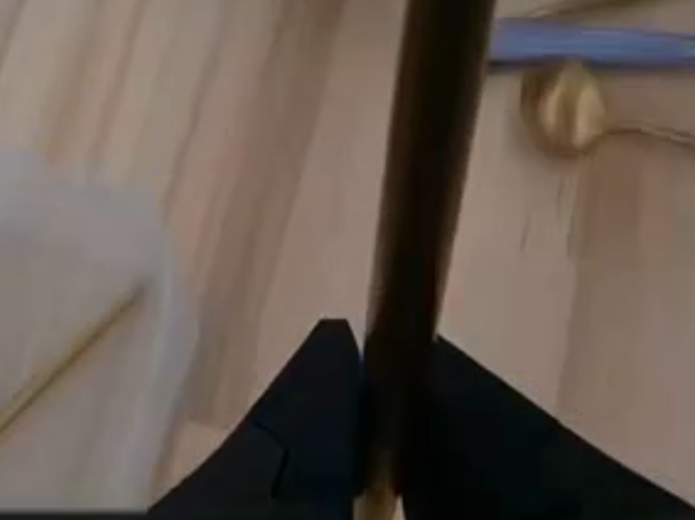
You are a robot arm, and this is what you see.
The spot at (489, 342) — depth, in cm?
It's 29.7 centimeters away.
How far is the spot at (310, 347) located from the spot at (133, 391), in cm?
That's roughly 21.7 centimeters.
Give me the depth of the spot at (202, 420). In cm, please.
The spot at (202, 420) sits about 29.4 centimeters away.
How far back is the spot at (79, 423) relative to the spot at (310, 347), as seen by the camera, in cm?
Roughly 19.8 centimeters farther from the camera.
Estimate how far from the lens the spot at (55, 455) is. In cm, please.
The spot at (55, 455) sits about 29.2 centimeters away.
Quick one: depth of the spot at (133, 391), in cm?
29.7 centimeters.
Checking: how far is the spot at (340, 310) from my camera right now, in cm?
It's about 30.2 centimeters away.
